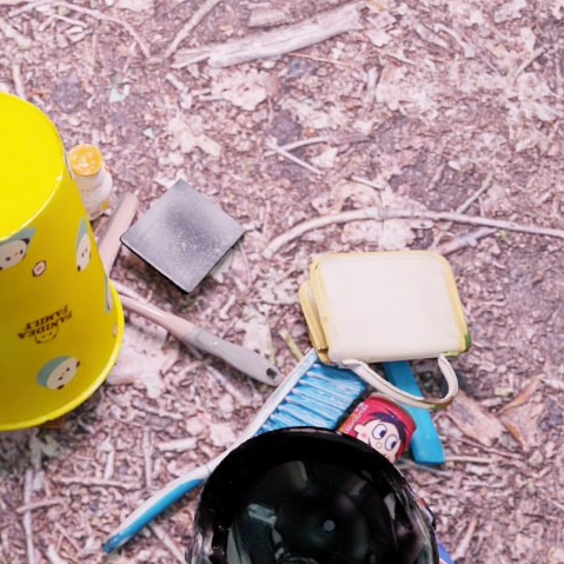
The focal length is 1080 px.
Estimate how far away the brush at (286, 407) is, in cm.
110.7
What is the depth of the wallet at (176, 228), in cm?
117.2
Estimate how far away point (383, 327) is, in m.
1.101
